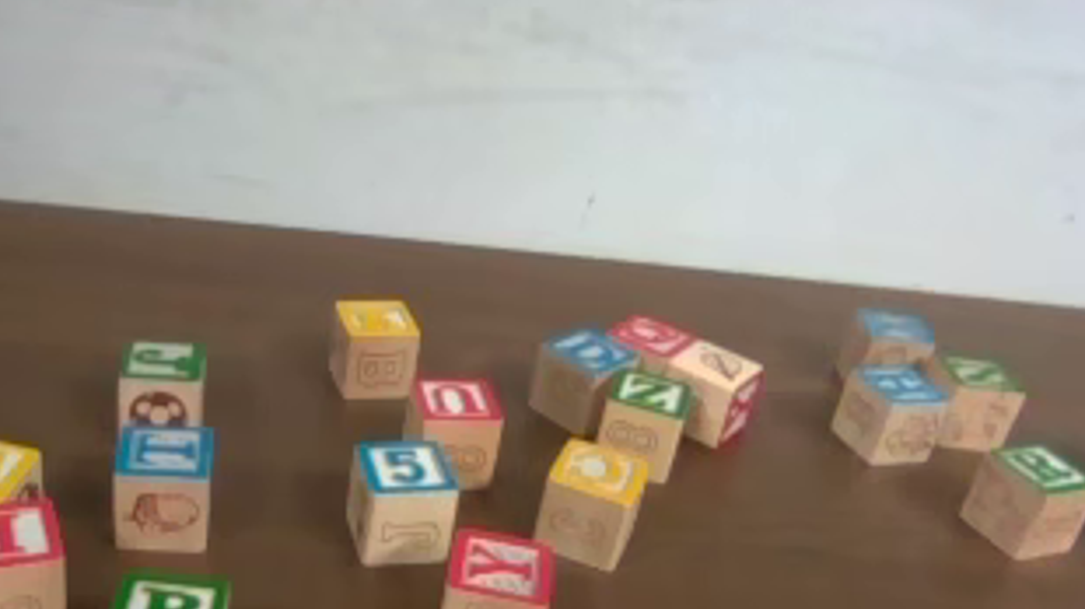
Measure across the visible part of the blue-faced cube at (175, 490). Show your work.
True size ≈ 3.1 cm
Endpoints: (113, 490), (211, 490)
Apparent size = 211 - 113 = 98 px
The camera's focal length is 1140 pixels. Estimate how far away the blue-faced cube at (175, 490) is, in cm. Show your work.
Distance = focal length × true size / apparent size = 1140 × 3.1 / 98 = 36.1 cm
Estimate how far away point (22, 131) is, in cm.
58.9
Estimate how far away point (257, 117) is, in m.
0.586
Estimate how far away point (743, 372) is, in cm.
46.5
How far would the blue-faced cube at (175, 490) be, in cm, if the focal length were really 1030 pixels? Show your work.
Distance = focal length × true size / apparent size = 1030 × 3.1 / 98 = 32.6 cm
